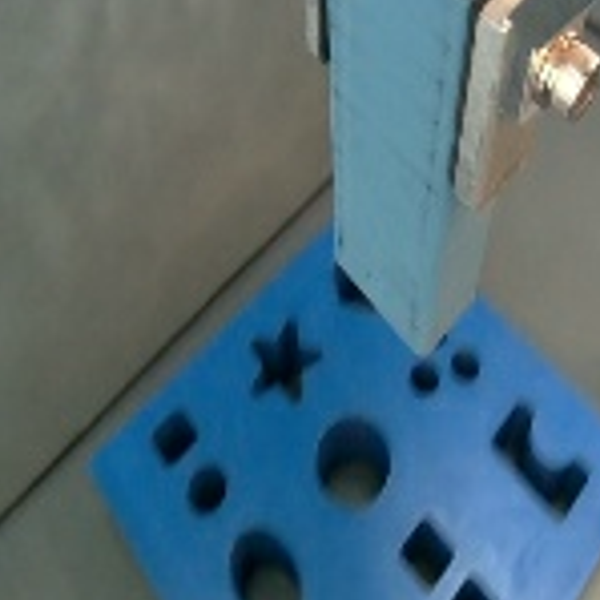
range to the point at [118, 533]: 41.1 cm
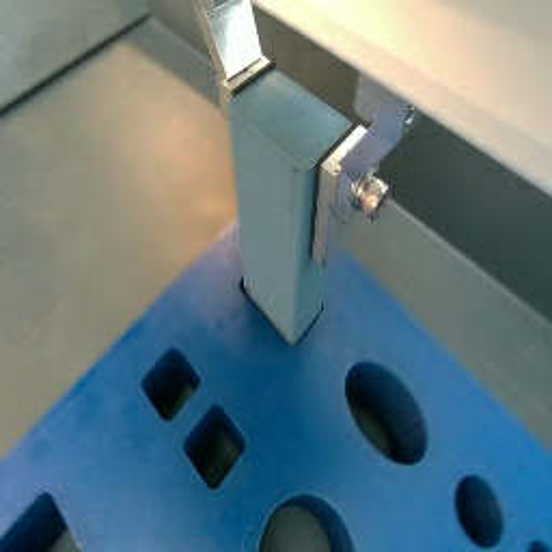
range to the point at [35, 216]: 25.9 cm
